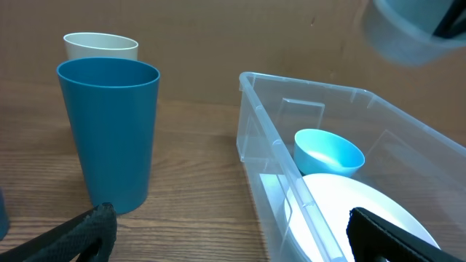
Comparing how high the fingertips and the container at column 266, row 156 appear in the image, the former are lower.
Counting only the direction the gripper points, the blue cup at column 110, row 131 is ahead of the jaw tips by 12 centimeters.
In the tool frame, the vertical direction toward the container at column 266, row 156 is down.
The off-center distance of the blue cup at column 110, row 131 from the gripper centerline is 11 centimeters to the left.
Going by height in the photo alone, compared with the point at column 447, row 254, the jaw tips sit higher.
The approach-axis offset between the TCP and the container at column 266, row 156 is 18 centimeters.
